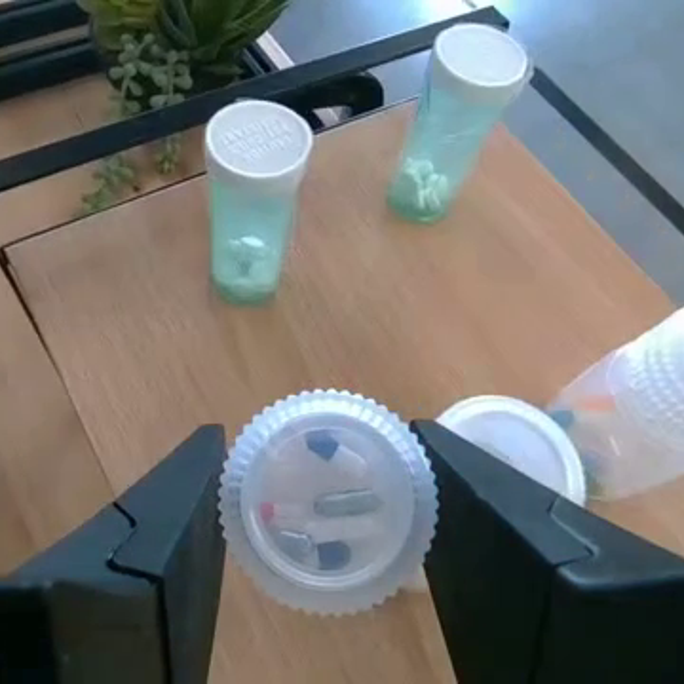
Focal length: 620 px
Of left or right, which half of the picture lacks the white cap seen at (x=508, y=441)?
left
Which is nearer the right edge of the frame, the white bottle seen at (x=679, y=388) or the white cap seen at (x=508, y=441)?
the white bottle
